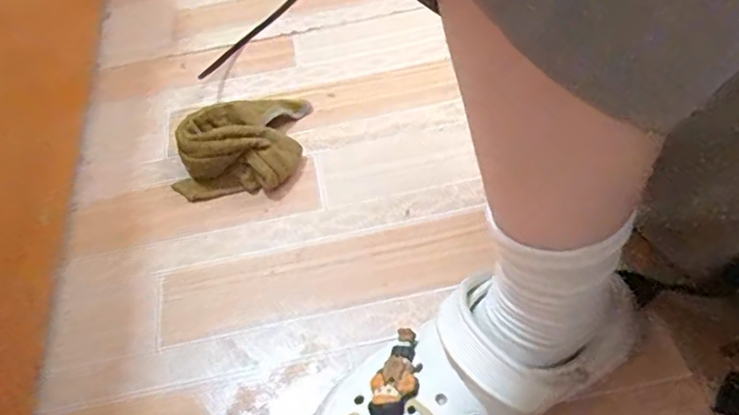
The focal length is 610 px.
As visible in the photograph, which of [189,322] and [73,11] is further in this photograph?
[73,11]

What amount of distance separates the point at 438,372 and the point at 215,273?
22.7 cm

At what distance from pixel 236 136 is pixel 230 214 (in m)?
0.069

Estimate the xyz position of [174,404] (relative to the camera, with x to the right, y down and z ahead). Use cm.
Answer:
(-14.1, 14.3, 43.9)

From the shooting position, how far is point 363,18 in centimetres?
71.1

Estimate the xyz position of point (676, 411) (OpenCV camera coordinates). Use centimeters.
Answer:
(19.9, 13.2, 39.4)

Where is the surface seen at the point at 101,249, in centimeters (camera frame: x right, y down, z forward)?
(-22.8, 3.6, 51.8)

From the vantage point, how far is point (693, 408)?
393mm

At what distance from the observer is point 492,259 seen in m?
0.469

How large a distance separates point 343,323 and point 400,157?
177 mm

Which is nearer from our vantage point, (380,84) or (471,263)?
(471,263)

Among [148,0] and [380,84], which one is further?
[148,0]

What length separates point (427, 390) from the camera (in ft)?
1.173

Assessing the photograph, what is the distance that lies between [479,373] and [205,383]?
0.709 feet

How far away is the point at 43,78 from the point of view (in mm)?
945

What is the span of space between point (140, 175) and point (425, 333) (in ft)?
1.112

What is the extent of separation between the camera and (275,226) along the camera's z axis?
0.527 meters

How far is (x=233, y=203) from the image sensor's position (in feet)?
1.810

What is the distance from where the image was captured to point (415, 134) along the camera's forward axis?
57.8cm

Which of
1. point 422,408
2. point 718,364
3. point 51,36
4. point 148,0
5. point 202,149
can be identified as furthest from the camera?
point 51,36

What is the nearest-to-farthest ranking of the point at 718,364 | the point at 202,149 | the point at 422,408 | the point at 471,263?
the point at 422,408 < the point at 718,364 < the point at 471,263 < the point at 202,149

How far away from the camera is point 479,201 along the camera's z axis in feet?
1.687

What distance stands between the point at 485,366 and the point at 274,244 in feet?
0.780
